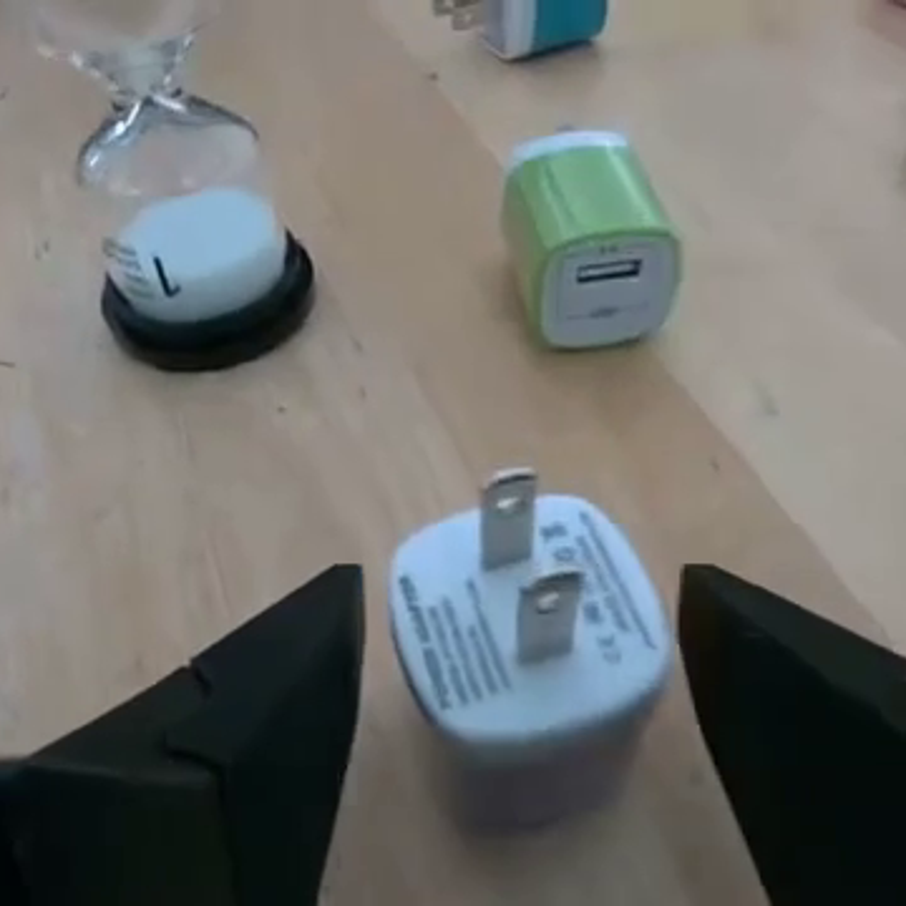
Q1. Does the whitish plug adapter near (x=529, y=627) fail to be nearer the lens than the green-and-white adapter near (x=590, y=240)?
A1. no

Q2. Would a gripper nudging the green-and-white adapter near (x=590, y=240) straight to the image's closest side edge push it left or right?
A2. right

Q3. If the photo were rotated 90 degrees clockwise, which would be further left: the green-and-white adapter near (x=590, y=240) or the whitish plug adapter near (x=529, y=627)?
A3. the whitish plug adapter

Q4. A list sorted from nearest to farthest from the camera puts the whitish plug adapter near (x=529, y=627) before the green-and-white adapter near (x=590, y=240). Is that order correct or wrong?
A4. correct

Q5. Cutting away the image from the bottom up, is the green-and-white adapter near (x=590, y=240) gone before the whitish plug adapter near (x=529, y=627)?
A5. no

